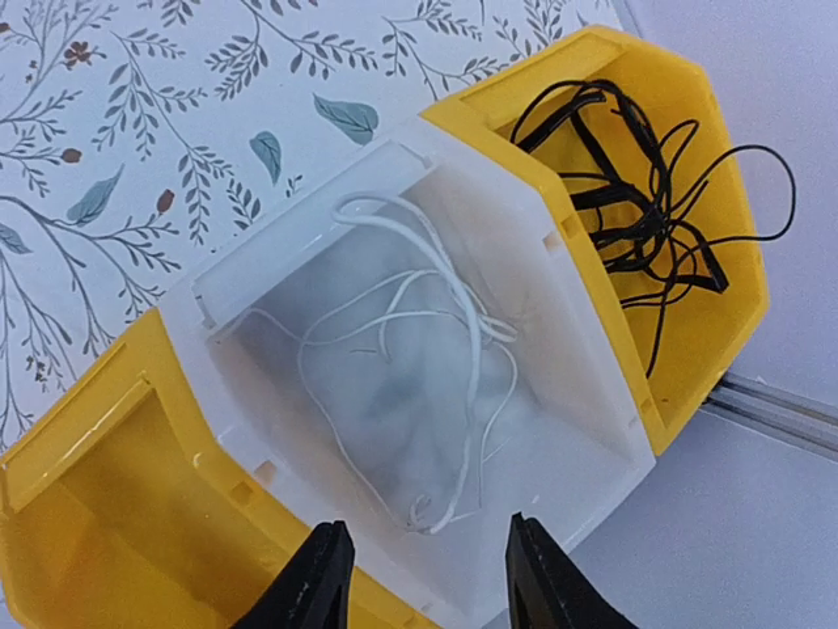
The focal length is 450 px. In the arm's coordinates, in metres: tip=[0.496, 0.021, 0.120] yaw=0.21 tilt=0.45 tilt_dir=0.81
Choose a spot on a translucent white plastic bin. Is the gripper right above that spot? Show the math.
Translucent white plastic bin: at (574, 455)
Going straight down, the gripper lands at: (330, 386)
Error right in the image ≈ 0.102 m
Error up in the image ≈ -0.036 m
Image right, in the arm's axes = (cos(yaw), sin(yaw)) = (cos(0.21), sin(0.21)) = (0.978, 0.208)
Image up, in the arm's axes = (-sin(yaw), cos(yaw)) = (-0.208, 0.978)
Move = error right × image right + error up × image up = 0.102 × (0.978, 0.208) + (-0.036) × (-0.208, 0.978) = (0.107, -0.014) m
Goal = tip + move = (0.496, 0.021) + (0.107, -0.014) = (0.603, 0.007) m
Length of the move = √(0.107² + (-0.014)²) = 0.108 m
Lined up (within 0.02 m)? 0.108 ≥ 0.02, so no
